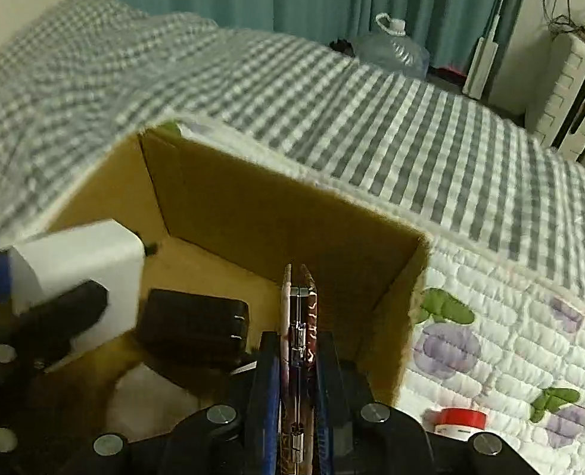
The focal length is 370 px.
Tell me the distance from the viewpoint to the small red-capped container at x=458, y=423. I'd estimate 7.7 in.
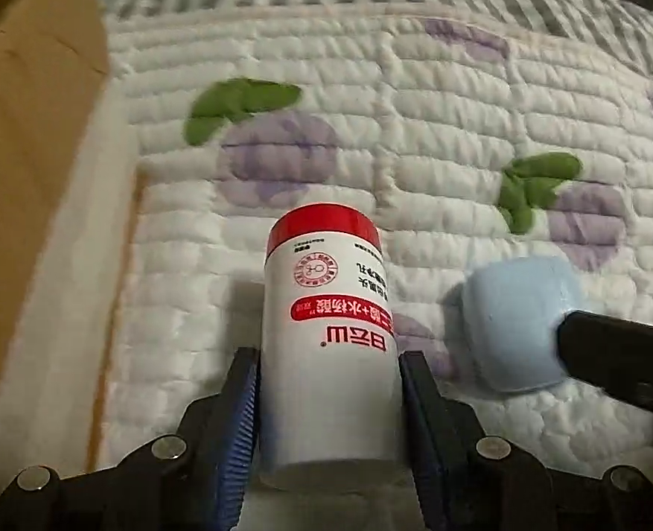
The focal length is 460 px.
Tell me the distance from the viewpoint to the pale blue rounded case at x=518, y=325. I'd estimate 5.6 in.
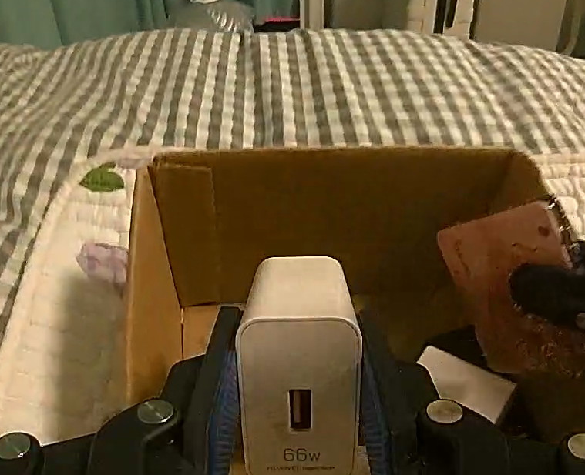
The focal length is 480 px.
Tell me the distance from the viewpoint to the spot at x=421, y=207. I'd estimate 9.0 in.
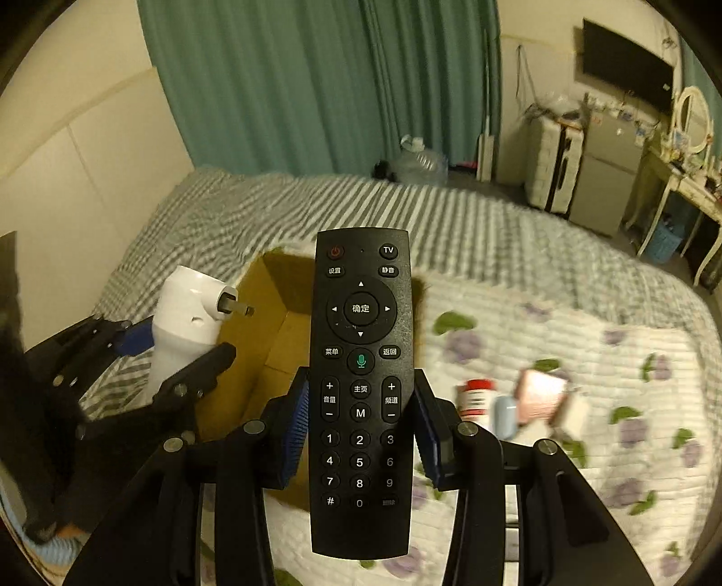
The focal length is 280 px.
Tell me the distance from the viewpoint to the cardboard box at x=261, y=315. I'd estimate 12.4 in.
